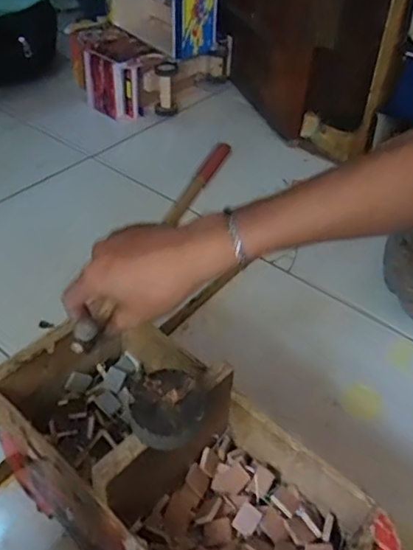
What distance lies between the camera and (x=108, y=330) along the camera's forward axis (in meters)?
0.478

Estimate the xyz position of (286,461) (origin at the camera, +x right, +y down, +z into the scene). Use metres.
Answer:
(0.075, 0.174, 0.549)

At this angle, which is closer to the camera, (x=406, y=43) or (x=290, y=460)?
(x=290, y=460)

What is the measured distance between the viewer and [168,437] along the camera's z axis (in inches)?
17.82

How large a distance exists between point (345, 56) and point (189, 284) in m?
0.755

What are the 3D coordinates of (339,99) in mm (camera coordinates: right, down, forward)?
(263, -348, 1081)

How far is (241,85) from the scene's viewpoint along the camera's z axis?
4.180ft

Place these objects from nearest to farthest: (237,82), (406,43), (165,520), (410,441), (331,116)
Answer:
(165,520), (410,441), (406,43), (331,116), (237,82)

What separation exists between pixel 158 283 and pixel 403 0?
0.770 meters

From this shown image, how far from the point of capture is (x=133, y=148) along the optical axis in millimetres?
1062

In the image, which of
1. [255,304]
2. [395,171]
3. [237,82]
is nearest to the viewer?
[395,171]

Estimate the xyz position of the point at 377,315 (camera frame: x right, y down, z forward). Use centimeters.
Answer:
(25.6, 5.9, 84.8)

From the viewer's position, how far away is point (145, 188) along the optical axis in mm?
1023

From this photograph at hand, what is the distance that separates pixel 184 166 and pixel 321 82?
1.040 ft

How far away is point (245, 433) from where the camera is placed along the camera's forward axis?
56.9 cm

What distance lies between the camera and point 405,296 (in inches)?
31.71

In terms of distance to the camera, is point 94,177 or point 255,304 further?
point 94,177

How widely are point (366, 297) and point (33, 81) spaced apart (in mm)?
866

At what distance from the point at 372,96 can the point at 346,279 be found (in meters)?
0.400

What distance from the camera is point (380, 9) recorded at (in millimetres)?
923

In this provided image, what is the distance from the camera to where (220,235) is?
41.2cm

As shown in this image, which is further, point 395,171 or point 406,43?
point 406,43

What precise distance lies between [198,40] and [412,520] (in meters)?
0.923
